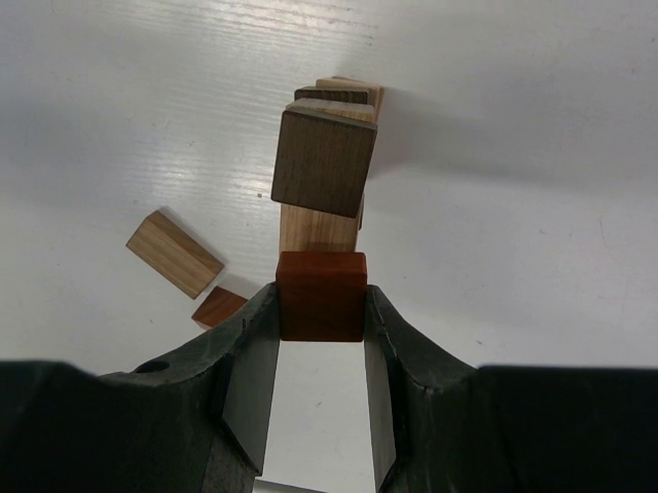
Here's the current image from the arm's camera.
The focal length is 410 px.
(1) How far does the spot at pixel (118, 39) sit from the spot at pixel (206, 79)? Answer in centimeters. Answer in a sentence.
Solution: In the real scene, the spot at pixel (206, 79) and the spot at pixel (118, 39) are separated by 5.5 cm, point to point.
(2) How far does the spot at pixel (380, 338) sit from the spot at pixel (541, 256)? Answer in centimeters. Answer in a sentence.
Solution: In the real scene, the spot at pixel (541, 256) and the spot at pixel (380, 338) are separated by 20.3 cm, point to point.
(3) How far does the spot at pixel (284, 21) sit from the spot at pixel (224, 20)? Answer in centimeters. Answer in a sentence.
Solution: In the real scene, the spot at pixel (224, 20) and the spot at pixel (284, 21) are separated by 3.4 cm, point to point.
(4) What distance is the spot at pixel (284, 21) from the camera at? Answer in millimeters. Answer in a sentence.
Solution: The distance from the camera to the spot at pixel (284, 21) is 220 mm.
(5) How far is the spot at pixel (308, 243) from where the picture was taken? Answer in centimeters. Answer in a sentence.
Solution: In camera coordinates, the spot at pixel (308, 243) has a depth of 15.3 cm.
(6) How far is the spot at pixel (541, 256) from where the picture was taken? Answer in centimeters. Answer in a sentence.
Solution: The distance from the camera to the spot at pixel (541, 256) is 25.7 cm.
